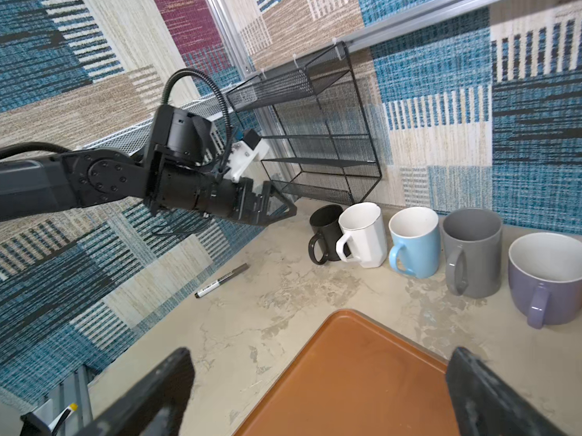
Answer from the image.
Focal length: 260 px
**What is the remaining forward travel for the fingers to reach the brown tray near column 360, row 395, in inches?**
6.3 inches

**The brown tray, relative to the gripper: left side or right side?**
Right

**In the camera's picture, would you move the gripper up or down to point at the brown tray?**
Down

